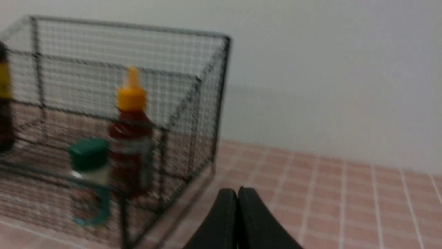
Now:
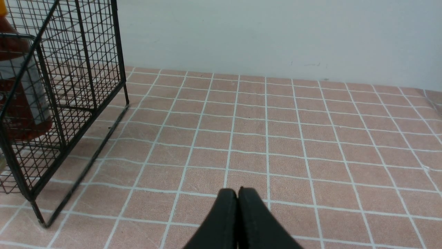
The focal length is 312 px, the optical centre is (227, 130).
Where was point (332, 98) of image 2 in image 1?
[416, 193]
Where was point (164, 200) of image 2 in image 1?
out of view
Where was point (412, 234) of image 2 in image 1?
out of view
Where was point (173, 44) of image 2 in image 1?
[258, 122]
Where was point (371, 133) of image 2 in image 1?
out of view
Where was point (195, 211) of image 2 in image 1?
out of view
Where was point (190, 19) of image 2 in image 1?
[276, 102]
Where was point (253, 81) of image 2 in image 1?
[331, 163]
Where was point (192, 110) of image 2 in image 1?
[269, 186]
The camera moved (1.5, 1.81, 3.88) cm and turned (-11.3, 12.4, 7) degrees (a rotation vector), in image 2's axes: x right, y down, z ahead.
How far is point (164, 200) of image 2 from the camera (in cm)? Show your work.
Match in image 1: out of view, so can't triangulate
Depth ≈ 33.9 cm
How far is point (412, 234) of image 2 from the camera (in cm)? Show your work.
Match in image 1: out of view, so can't triangulate
Depth ≈ 31.3 cm
